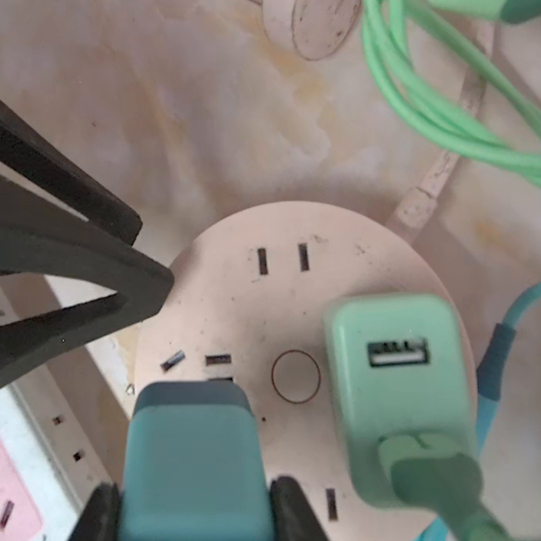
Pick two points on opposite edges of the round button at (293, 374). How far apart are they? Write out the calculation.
True span ≈ 1.6 cm
Opposite edges: (275, 358), (316, 394)
Span in the image = √((316 − 275)² + (394 − 358)²) = 55 px
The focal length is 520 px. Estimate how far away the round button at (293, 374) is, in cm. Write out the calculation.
Distance = focal length × true span / span in the image = 520 × 1.6 / 55 = 15.1 cm
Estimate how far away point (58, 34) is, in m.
0.220
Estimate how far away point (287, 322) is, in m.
0.157
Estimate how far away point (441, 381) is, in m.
0.107
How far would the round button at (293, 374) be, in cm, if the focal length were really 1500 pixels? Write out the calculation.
Distance = focal length × true span / span in the image = 1500 × 1.6 / 55 = 43.6 cm
